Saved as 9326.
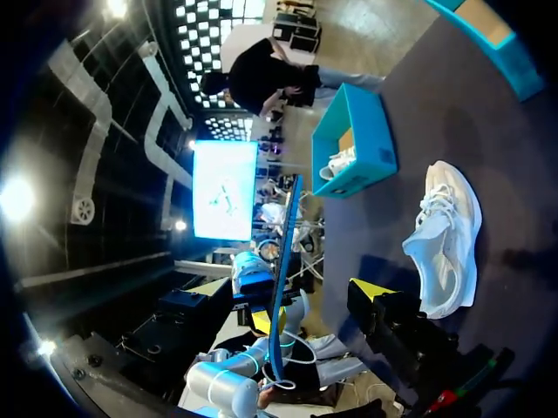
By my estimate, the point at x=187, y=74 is 3.97 m from the camera.
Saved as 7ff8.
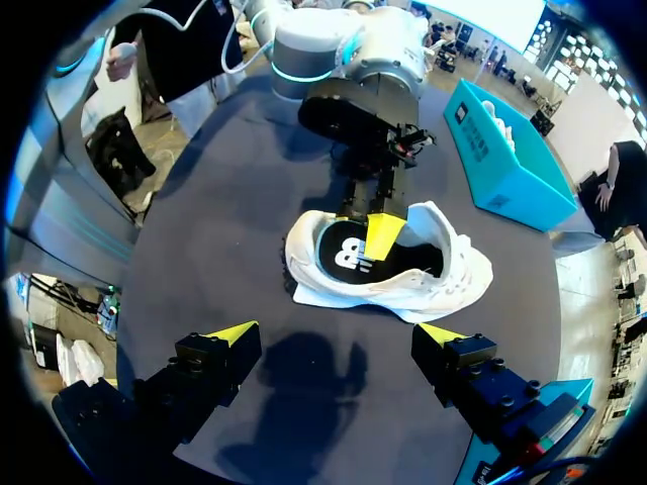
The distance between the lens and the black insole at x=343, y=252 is 0.19 m.
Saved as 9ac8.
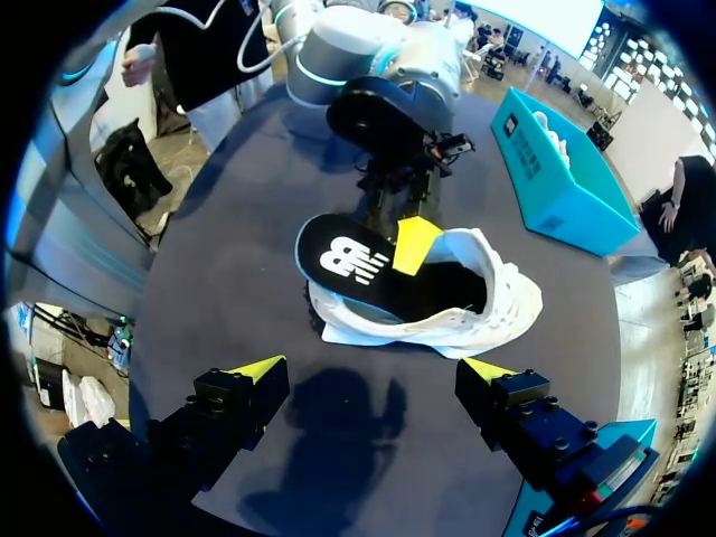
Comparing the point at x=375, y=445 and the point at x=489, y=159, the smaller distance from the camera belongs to the point at x=375, y=445.
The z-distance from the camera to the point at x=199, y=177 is 0.34 m.
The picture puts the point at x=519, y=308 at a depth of 0.24 m.
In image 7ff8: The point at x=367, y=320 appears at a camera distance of 0.27 m.
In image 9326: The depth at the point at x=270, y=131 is 6.38 m.
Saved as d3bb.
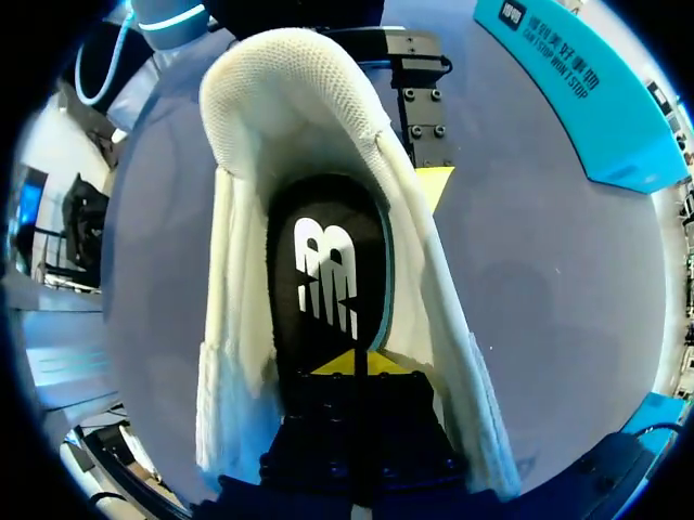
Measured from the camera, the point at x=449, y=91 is 0.16 m away.
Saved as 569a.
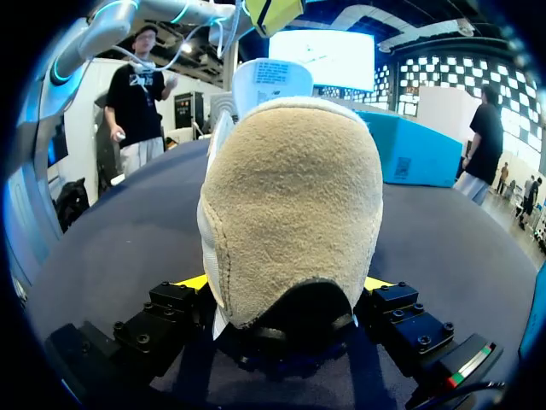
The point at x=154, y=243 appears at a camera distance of 0.16 m.
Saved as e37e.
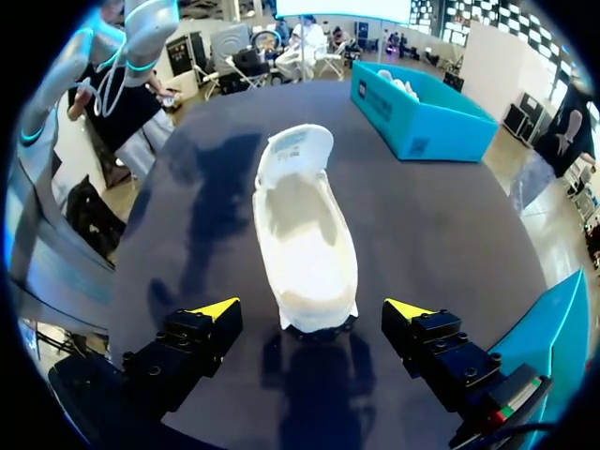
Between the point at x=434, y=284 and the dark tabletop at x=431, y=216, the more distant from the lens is the dark tabletop at x=431, y=216.
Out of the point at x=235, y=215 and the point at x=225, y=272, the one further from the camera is the point at x=235, y=215.
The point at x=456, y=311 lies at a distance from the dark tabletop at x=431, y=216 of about 0.17 m.
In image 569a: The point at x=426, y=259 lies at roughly 0.15 m from the camera.
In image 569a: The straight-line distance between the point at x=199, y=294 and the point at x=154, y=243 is 0.13 m.
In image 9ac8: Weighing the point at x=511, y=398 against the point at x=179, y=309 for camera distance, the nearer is the point at x=511, y=398.
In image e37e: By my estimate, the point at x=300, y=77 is 2.03 m from the camera.
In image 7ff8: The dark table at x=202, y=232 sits 0.29 m from the camera.
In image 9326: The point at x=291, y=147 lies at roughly 5.71 m from the camera.
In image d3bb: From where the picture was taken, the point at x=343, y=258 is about 0.11 m away.
